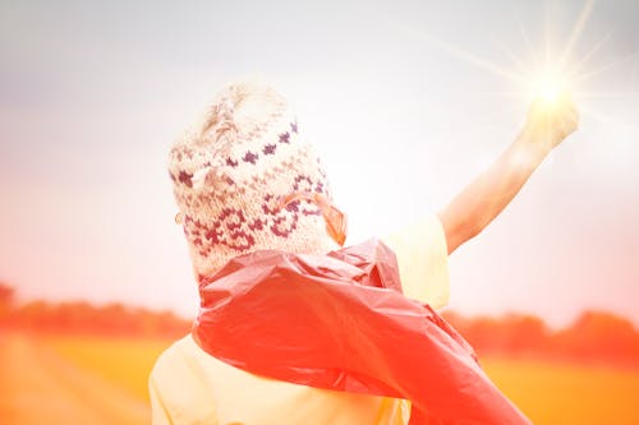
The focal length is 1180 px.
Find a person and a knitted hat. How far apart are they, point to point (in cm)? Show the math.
Person: at (257, 220), depth ≈ 151.5 cm
Knitted hat: at (246, 179), depth ≈ 150.8 cm
Offset in the image plane ≈ 5.4 cm
Depth offset = 151.5 − 150.8 = 0.7 cm
Distance = √(offset in the image plane² + depth offset²) = √(5.4² + 0.7²) = 5.4 cm
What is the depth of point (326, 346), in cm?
148.6
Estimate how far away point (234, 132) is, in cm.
152.8
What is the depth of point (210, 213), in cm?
152.3
